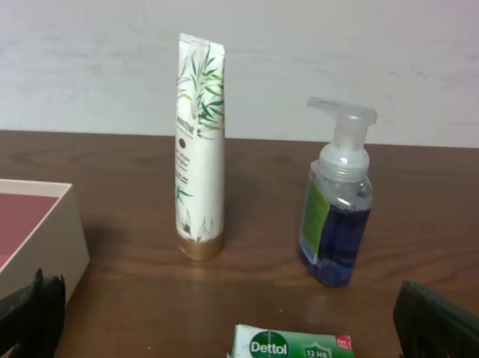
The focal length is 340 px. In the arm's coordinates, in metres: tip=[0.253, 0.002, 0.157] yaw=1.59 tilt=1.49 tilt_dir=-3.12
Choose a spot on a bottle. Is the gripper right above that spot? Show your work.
Bottle: at (338, 190)
Where the gripper would land: below the image
Error right in the image ≈ 0.090 m
Error up in the image ≈ 0.176 m
Image right, in the arm's axes = (cos(yaw), sin(yaw)) = (cos(1.59), sin(1.59)) = (-0.019, 1.000)
Image up, in the arm's axes = (-sin(yaw), cos(yaw)) = (-1.000, -0.019)
Move = error right × image right + error up × image up = 0.090 × (-0.019, 1.000) + 0.176 × (-1.000, -0.019) = (-0.178, 0.087) m
New position = tip + move = (0.253, 0.002) + (-0.178, 0.087) = (0.075, 0.089) m
Length of the move = √((-0.178)² + 0.087²) = 0.198 m
Lined up (within 0.02 m)? 0.198 ≥ 0.02, so no
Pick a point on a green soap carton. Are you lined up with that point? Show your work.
Green soap carton: at (267, 349)
Where the gripper would land: below the image
Error right in the image ≈ 0.026 m
Error up in the image ≈ 0.080 m
Image right, in the arm's axes = (cos(yaw), sin(yaw)) = (cos(1.59), sin(1.59)) = (-0.019, 1.000)
Image up, in the arm's axes = (-sin(yaw), cos(yaw)) = (-1.000, -0.019)
Move = error right × image right + error up × image up = 0.026 × (-0.019, 1.000) + 0.080 × (-1.000, -0.019) = (-0.080, 0.024) m
New position = tip + move = (0.253, 0.002) + (-0.080, 0.024) = (0.173, 0.026) m
Length of the move = √((-0.080)² + 0.024²) = 0.084 m
Lined up (within 0.02 m)? 0.084 ≥ 0.02, so no
